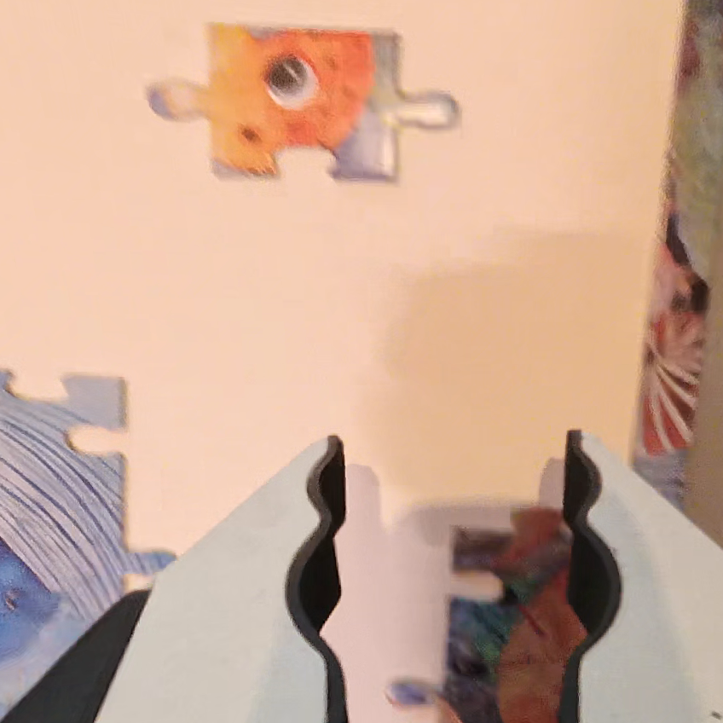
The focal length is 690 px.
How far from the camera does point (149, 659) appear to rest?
7.9 centimetres

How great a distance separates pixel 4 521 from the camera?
0.662 ft

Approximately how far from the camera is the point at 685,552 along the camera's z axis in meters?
0.09

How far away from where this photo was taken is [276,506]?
0.11 meters

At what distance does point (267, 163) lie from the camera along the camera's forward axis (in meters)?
0.20

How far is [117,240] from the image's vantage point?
20.1cm
